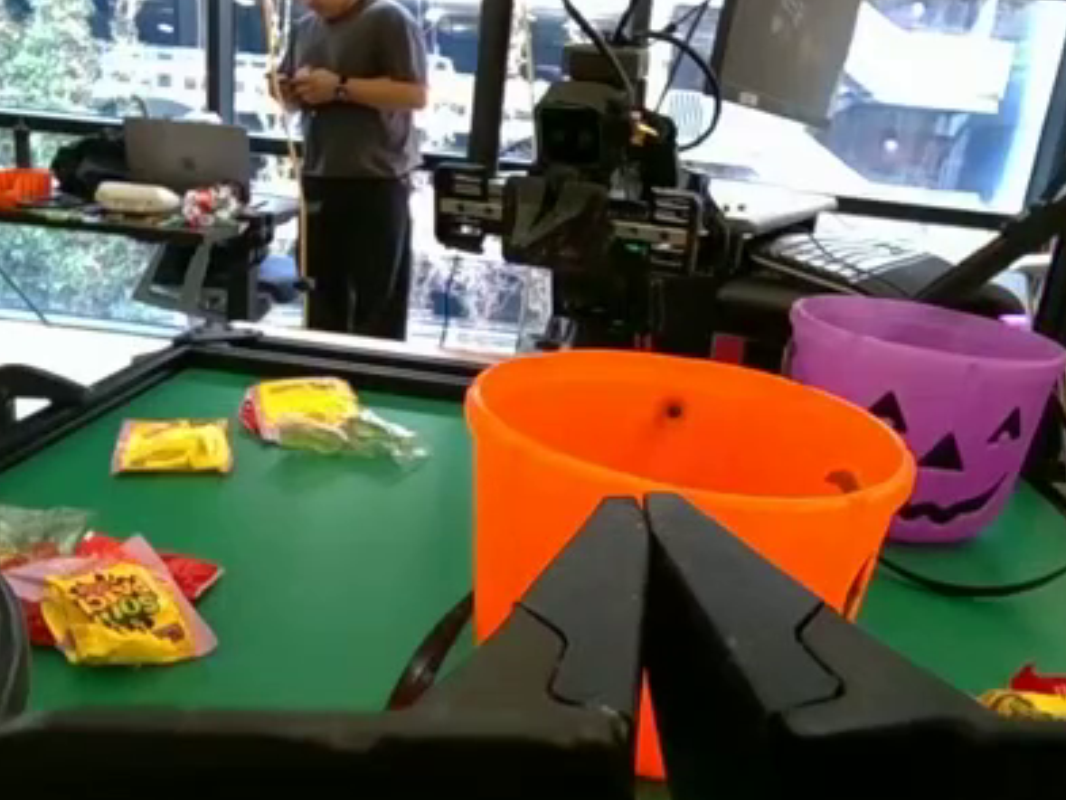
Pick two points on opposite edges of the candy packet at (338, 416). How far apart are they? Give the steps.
Actual size ~ 11.8 cm
Opposite edges: (243, 406), (397, 423)
Size in the image = sqrt((397 - 243)**2 + (423 - 406)**2) = 155 px
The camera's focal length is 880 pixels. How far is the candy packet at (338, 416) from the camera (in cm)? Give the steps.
Depth = focal length * actual size / size in the image = 880 * 11.8 / 155 = 67.0 cm
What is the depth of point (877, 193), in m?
3.291
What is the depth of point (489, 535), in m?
0.341
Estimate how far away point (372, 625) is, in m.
0.428
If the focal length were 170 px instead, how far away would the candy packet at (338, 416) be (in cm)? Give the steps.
Depth = focal length * actual size / size in the image = 170 * 11.8 / 155 = 12.9 cm
